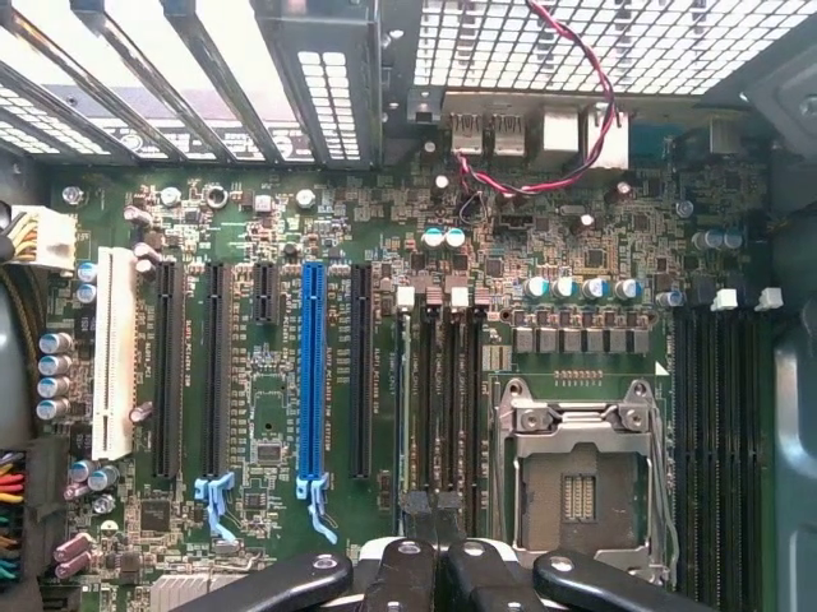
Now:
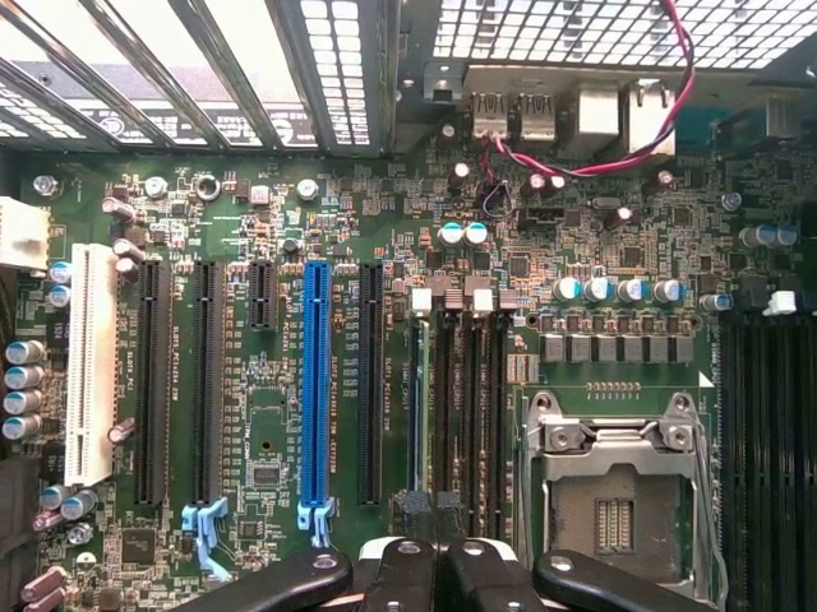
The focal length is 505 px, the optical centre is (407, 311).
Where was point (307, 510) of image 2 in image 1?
[304, 482]
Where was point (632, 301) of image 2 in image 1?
[595, 298]
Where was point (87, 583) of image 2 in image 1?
[110, 547]
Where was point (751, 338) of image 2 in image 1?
[701, 331]
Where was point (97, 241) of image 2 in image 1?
[119, 245]
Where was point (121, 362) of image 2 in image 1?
[140, 352]
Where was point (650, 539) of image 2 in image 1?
[611, 511]
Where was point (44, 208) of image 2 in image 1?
[71, 215]
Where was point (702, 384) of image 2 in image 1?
[658, 372]
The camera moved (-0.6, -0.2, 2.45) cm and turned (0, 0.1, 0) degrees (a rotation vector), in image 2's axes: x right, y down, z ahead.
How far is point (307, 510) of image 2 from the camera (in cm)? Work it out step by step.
Same point in image 1: (304, 482)
Lens distortion: small
With the camera's turn undone = (304, 482) rotated by (0, -0.1, 0) degrees = (303, 482)
Parallax in y = 482 − 510 = -28 px
Pixels from centre = 482 − 311 = 171 px
Depth = (focal length × move down − pixels from centre × move ahead) ÷ parallax = (505 × (-0.2) − 171 × 2.45) ÷ (-28) = (-101 − 418.95) ÷ (-28) = -519.95 ÷ (-28) = 18.6 cm
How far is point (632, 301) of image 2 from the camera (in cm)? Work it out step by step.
Same point in image 1: (595, 298)
Lens distortion: small
With the camera's turn undone = (595, 298) rotated by (0, -0.1, 0) degrees = (594, 298)
Parallax in x = 594 − 632 = -38 px
Pixels from centre = 594 − 407 = 187 px
Depth = (focal length × move right − pixels from centre × move ahead) ÷ parallax = (505 × (-0.6) − 187 × 2.45) ÷ (-38) = (-303 − 458.15) ÷ (-38) = -761.15 ÷ (-38) = 20.0 cm
